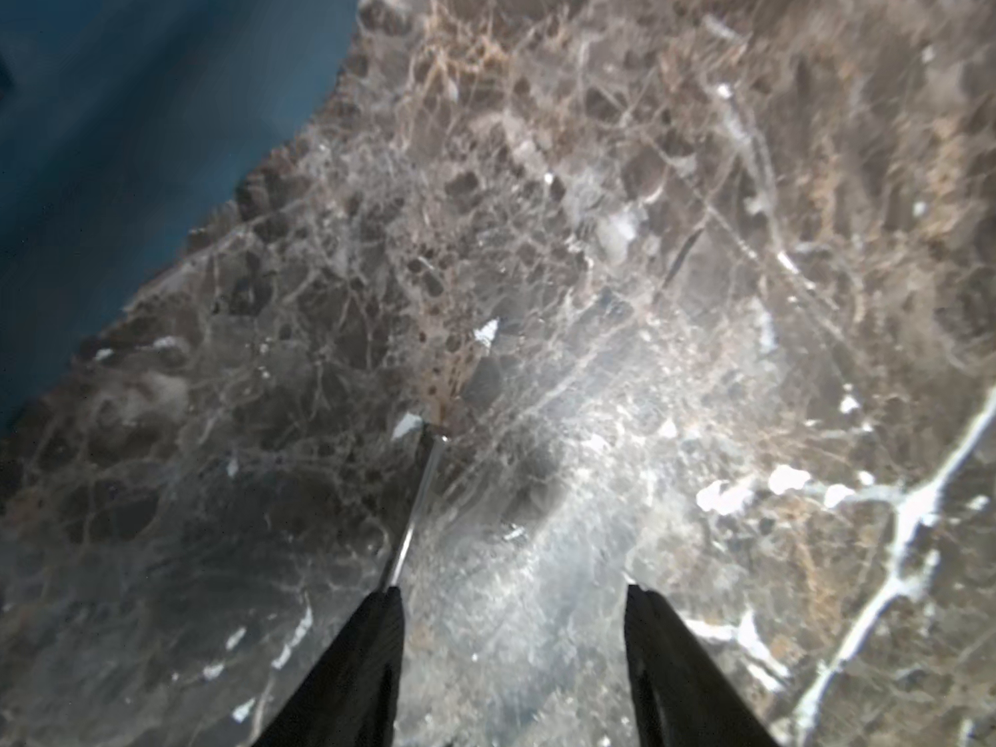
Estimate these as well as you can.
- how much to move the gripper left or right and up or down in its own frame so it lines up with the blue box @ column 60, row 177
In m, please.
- 0.088m to the left; 0.078m up
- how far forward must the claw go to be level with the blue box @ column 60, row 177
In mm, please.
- around 29mm
